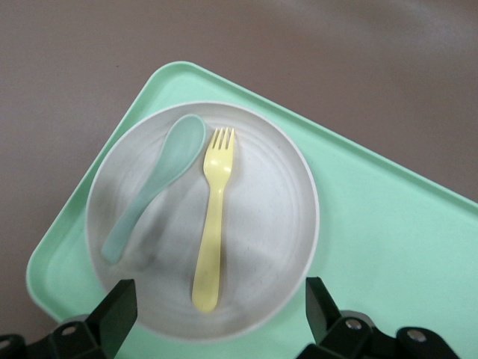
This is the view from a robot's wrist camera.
- is it lined up with the tines near (222, 137) within 4 cm or not
Yes or no?
- No.
- How far must I push the gripper forward so the fingertips line up with the tines near (222, 137)? In centimeters, please.
- 11 cm.
